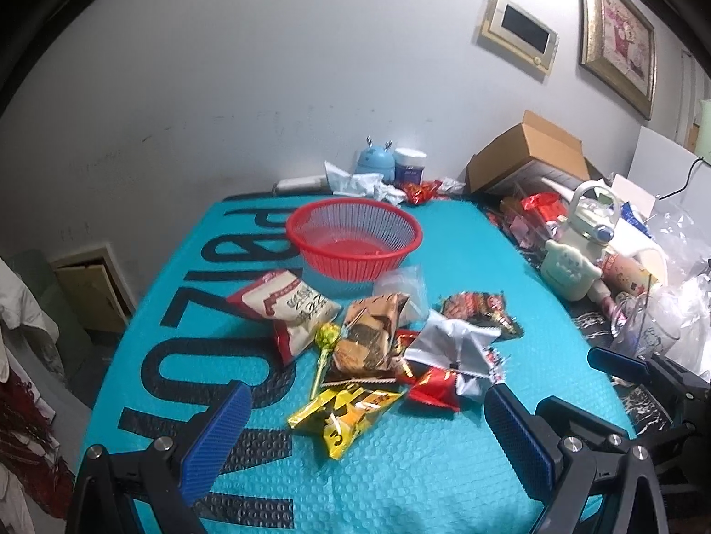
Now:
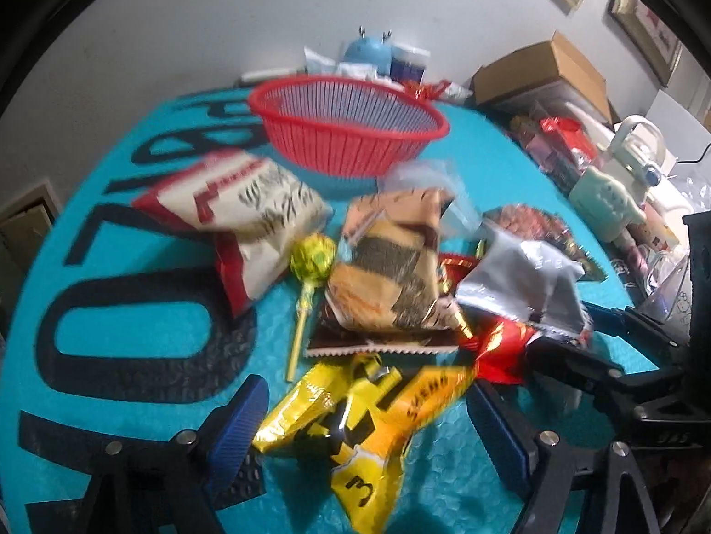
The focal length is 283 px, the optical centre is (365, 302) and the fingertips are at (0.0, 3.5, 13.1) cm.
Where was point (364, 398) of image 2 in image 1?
[344, 398]
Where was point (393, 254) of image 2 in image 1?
[367, 333]
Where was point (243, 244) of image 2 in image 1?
[289, 327]
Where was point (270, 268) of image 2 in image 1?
[303, 340]
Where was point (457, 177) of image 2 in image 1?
[422, 279]
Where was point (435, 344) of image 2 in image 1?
[383, 378]
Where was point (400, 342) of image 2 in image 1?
[367, 377]
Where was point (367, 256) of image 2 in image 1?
[355, 335]
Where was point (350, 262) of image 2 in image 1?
[346, 338]
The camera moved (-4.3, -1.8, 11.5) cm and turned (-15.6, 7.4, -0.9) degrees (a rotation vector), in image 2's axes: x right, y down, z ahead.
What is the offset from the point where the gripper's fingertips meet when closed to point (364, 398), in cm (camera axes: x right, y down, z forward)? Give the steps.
Match in image 1: (344, 398)
Lens distortion: small
Corrected for the turn = (344, 398) rotated by (15.6, -7.4, 0.9) degrees = (308, 318)
Shift in y = 318 - 398 = -80 px
Pixels from centre = 318 - 302 = 16 px
Depth = (focal length * move down - pixels from centre * move ahead) / shift = (283 * (-1.8) - 16 * 11.5) / (-80) = (-509.4 - 184) / (-80) = -693.4 / (-80) = 8.7 cm
Right of the camera ≈ 0.0 cm
Down from the camera ≈ 3.1 cm
Offset = (right, down, depth) - fingertips = (0.0, 3.1, 8.7) - (0.0, 3.5, 13.1) = (0.0, -0.4, -4.4) cm
Between the fingers? maybe
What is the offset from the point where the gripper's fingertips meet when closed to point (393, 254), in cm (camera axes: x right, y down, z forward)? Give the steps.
Match in image 1: (367, 333)
Lens distortion: small
Corrected for the turn = (367, 333) rotated by (15.6, -7.4, 0.9) degrees = (330, 255)
Shift in x = 330 - 393 = -63 px
Pixels from centre = 330 - 365 = -35 px
Depth = (focal length * move right - pixels from centre * move ahead) / shift = (283 * (-4.3) - (-35) * 11.5) / (-63) = (-1216.9 - (-402.5)) / (-63) = -814.4 / (-63) = 12.9 cm
Right of the camera = (x - centre x) * depth / focal length = (393 - 365) * 12.9 / 283 = 1.3 cm
Down from the camera = (y - centre y) * depth / focal length = (254 - 302) * 12.9 / 283 = -2.2 cm
Offset = (right, down, depth) - fingertips = (1.3, -2.2, 12.9) - (0.0, 3.5, 13.1) = (1.3, -5.7, -0.2) cm
Between the fingers? no
